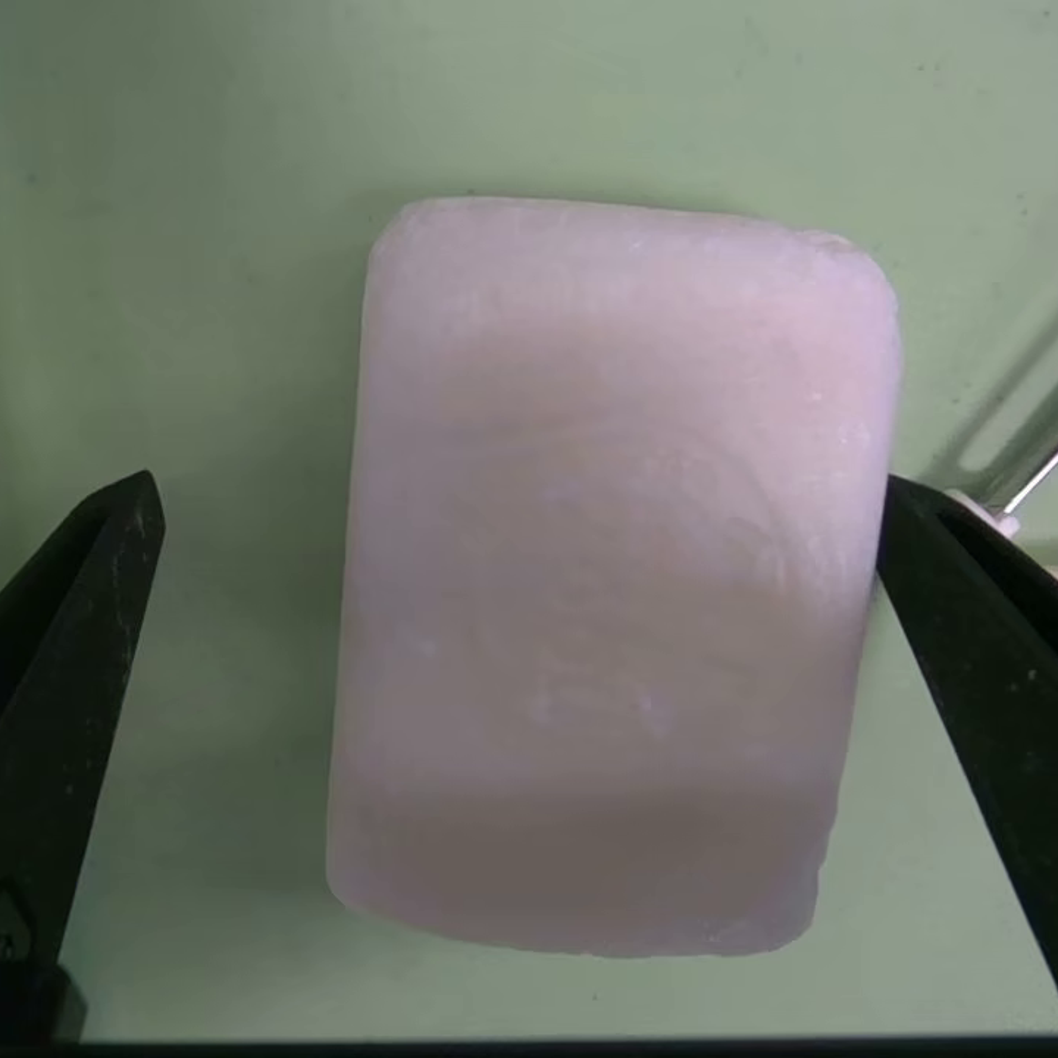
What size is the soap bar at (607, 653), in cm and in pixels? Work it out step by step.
Real size ≈ 8.2 cm
Endpoints: (584, 953), (642, 207)
Apparent size = √((642 - 584)² + (953 - 207)²) = 748 px
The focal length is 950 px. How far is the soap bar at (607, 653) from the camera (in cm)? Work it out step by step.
Distance = focal length · real size / apparent size = 950 · 8.2 / 748 = 10.4 cm
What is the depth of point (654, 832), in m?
0.102
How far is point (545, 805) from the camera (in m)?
0.102
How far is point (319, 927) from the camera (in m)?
0.142
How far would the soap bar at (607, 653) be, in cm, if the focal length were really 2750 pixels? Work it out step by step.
Distance = focal length · real size / apparent size = 2750 · 8.2 / 748 = 30.1 cm
